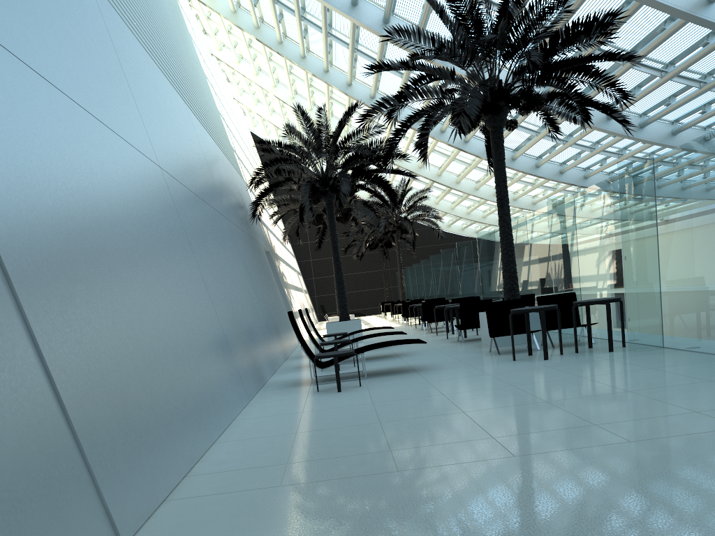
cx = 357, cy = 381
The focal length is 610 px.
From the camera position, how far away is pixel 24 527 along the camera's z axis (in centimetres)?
262

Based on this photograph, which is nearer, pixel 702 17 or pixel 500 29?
pixel 500 29

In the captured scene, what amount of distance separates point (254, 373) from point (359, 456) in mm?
5052

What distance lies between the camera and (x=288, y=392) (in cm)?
881

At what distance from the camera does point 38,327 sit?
330 centimetres

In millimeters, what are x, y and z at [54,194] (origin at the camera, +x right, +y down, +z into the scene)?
(-2074, -1281, 4172)

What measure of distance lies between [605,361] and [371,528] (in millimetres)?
5901

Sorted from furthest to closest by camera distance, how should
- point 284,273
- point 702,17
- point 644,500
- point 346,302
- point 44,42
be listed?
point 284,273 → point 346,302 → point 702,17 → point 44,42 → point 644,500

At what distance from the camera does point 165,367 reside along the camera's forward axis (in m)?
5.22

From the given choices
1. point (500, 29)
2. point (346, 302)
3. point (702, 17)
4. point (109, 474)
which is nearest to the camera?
point (109, 474)

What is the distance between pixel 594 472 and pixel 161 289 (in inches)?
170

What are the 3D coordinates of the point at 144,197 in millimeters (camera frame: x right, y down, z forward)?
(-2298, -1984, 6558)

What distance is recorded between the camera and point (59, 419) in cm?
322

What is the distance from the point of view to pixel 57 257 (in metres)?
3.86

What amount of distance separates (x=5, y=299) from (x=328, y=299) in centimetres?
3916

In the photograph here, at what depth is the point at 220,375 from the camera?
7196mm

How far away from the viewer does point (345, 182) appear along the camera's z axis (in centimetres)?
1564

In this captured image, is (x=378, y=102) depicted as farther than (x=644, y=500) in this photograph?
Yes

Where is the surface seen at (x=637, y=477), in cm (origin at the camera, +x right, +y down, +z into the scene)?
(162, 56, 352)

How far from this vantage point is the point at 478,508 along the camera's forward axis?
334 centimetres

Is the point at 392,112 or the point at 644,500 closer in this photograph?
the point at 644,500

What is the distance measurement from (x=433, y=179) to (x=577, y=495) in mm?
27513

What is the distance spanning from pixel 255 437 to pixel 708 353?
5.79 meters
